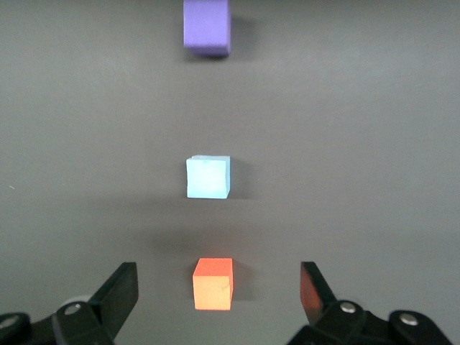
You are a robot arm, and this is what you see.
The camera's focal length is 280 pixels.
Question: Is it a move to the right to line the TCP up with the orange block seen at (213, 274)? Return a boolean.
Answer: False

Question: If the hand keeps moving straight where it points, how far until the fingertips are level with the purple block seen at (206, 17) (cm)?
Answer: 24.5 centimetres

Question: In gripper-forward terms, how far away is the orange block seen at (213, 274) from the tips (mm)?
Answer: 279 millimetres

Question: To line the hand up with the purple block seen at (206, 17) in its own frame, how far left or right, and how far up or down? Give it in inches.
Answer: Left by 0.8 inches / up by 9.7 inches

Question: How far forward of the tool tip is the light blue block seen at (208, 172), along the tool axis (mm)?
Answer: 256 millimetres

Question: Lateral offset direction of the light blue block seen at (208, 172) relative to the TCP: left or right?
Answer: Left

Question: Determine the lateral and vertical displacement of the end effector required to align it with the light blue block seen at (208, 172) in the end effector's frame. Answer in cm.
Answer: Left by 2.1 centimetres / up by 3.3 centimetres

